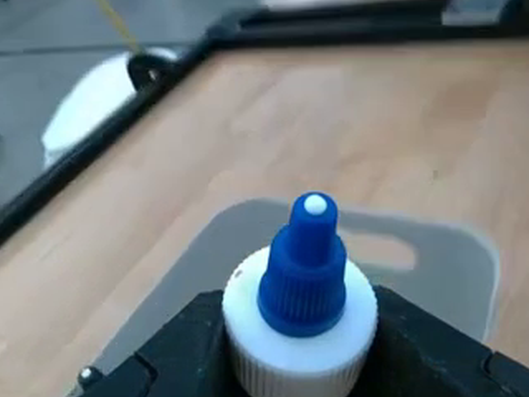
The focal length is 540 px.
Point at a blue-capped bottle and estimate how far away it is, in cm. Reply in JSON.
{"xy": [303, 311], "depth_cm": 8.4}
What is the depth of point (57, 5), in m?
5.094
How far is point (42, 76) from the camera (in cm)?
364.3
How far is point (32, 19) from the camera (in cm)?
501.2
